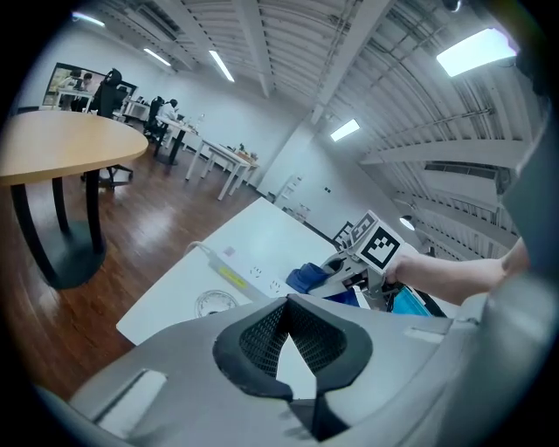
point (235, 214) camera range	2.025 m
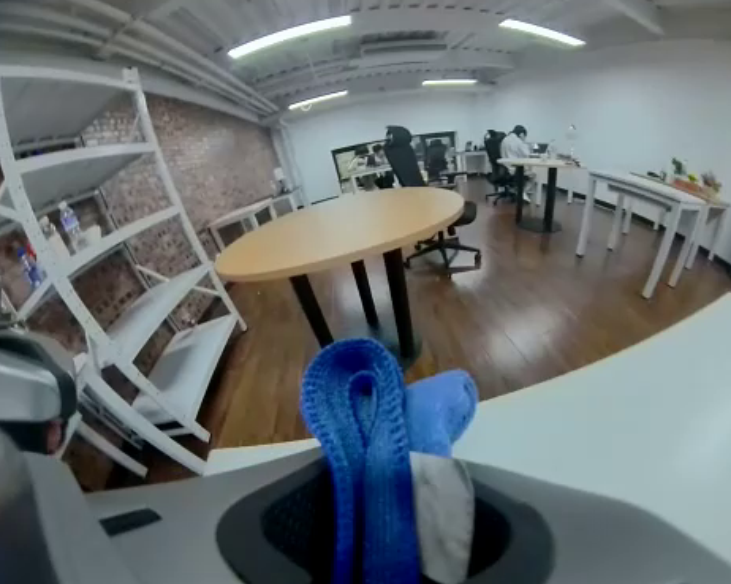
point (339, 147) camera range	5.831 m
